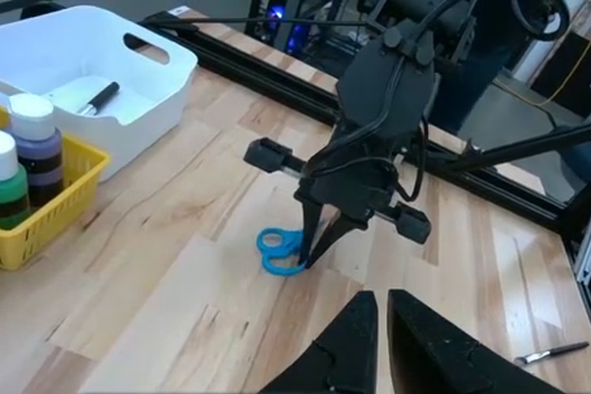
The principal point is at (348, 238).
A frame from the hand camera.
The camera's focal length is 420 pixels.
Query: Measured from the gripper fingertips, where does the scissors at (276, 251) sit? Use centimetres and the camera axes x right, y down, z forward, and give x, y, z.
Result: (-8.1, -0.5, 31.4)
